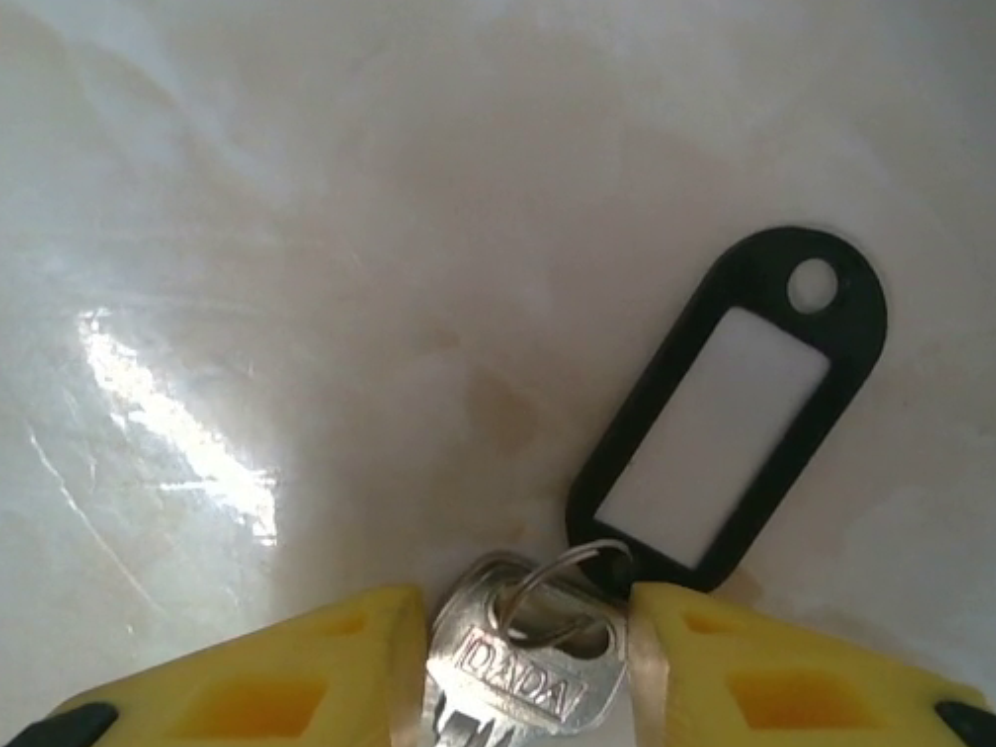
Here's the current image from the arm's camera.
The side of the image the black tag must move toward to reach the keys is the left.
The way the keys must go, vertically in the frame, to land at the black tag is up.
